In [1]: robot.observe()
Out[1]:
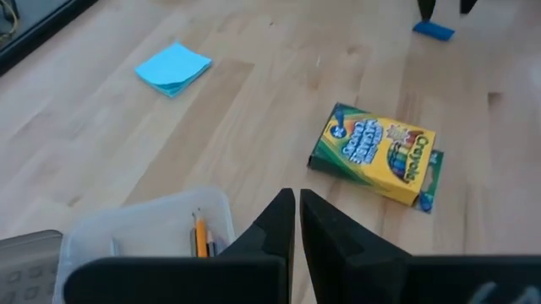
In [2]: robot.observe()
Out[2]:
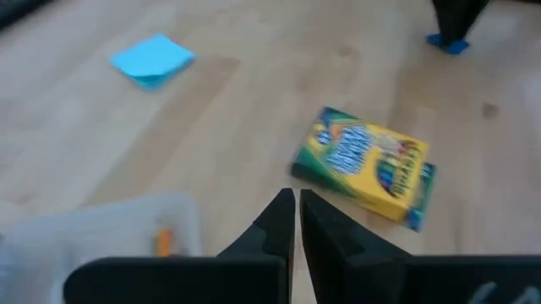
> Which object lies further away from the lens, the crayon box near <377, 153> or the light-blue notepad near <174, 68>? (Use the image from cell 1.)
The light-blue notepad.
